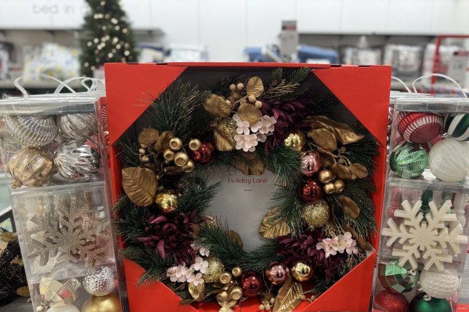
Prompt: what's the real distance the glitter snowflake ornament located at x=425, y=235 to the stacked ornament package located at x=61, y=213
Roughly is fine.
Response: About 30 inches apart.

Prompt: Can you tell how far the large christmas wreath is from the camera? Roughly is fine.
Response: About 45 inches.

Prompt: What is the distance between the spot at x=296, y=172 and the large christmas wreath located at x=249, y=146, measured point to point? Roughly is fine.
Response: 5 inches or so.

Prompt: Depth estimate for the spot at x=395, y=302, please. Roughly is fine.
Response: I'd estimate 46 inches.

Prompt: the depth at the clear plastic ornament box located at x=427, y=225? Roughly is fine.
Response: 43 inches from the camera.

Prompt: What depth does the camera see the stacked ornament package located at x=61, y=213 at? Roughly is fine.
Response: 42 inches or so.

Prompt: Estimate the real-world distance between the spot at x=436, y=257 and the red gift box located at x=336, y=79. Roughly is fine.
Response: Around 17 inches.

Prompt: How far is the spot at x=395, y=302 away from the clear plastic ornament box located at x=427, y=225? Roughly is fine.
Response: My estimate is 7 inches.

